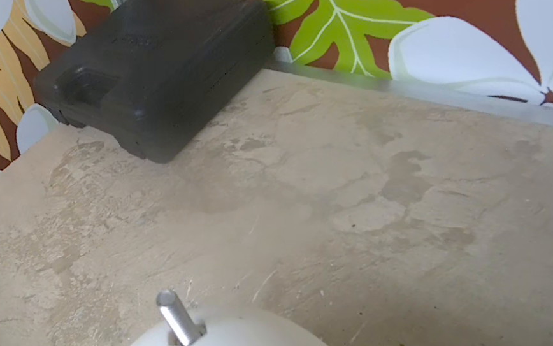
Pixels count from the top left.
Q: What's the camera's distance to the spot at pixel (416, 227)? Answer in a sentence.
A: The spot at pixel (416, 227) lies at roughly 308 millimeters from the camera.
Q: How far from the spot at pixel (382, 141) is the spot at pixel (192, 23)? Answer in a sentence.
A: The Euclidean distance from the spot at pixel (192, 23) to the spot at pixel (382, 141) measures 217 millimeters.
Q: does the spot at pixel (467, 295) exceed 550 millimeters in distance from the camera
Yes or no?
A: no
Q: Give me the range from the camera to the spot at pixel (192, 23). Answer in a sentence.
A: The depth of the spot at pixel (192, 23) is 447 millimeters.
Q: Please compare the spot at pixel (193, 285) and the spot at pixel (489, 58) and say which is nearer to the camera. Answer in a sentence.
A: Of the spot at pixel (193, 285) and the spot at pixel (489, 58), the camera is closer to the spot at pixel (193, 285).
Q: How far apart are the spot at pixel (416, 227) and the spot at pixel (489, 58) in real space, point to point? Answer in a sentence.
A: The actual distance between the spot at pixel (416, 227) and the spot at pixel (489, 58) is close to 157 millimeters.
